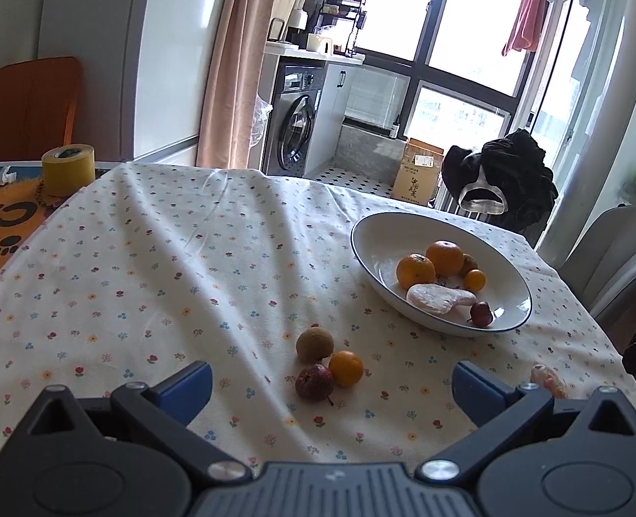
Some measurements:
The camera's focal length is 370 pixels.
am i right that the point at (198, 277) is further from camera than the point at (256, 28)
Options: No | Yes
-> No
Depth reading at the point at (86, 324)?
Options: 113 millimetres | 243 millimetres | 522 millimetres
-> 243 millimetres
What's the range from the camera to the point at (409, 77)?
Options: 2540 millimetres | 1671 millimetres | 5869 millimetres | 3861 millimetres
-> 2540 millimetres
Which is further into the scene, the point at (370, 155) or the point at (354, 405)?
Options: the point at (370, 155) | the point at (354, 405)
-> the point at (370, 155)
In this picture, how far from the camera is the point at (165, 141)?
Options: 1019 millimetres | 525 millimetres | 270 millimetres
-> 1019 millimetres
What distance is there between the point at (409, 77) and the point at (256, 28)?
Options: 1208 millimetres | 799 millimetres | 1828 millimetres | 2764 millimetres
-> 1828 millimetres
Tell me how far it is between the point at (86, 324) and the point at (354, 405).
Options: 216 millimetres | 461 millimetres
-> 216 millimetres
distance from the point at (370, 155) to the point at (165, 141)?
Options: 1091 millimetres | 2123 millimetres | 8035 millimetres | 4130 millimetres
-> 2123 millimetres
